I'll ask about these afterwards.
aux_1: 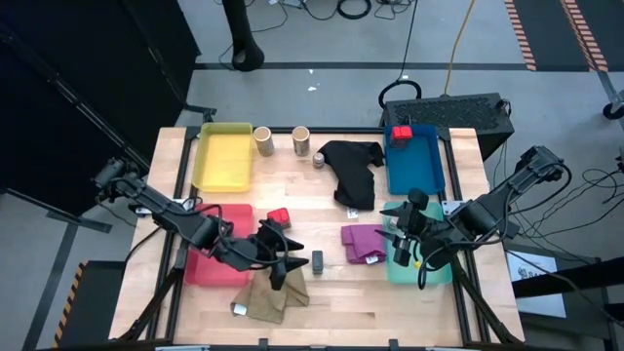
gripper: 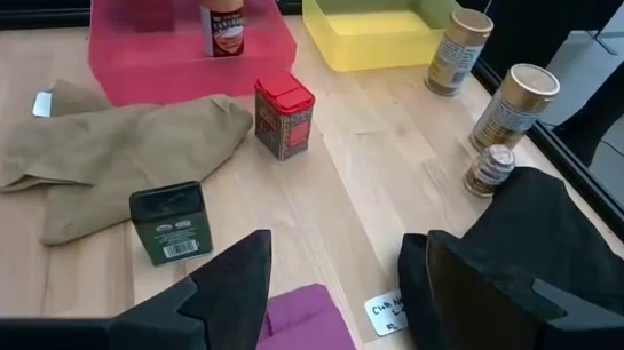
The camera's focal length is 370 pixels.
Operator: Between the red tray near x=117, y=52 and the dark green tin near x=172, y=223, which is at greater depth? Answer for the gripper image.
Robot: The red tray
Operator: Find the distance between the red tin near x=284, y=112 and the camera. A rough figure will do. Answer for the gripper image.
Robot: Roughly 39 cm
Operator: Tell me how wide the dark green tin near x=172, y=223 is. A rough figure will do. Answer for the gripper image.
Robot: Roughly 6 cm
